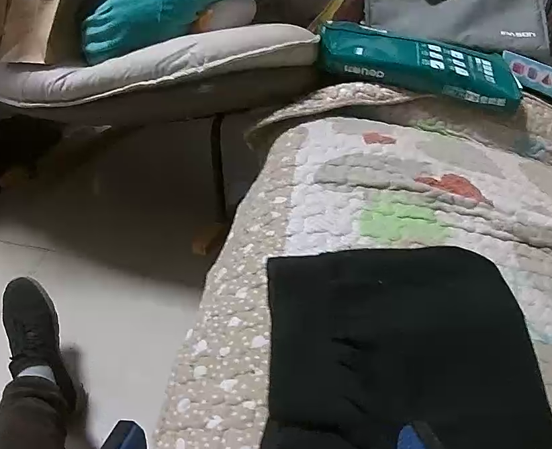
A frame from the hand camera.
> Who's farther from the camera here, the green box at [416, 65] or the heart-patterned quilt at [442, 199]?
the green box
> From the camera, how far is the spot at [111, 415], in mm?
562 millimeters
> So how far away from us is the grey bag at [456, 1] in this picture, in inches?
28.2 inches
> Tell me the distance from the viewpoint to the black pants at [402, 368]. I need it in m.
0.210 meters
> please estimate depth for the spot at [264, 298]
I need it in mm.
333 millimeters
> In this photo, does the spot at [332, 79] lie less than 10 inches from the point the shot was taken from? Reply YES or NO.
NO
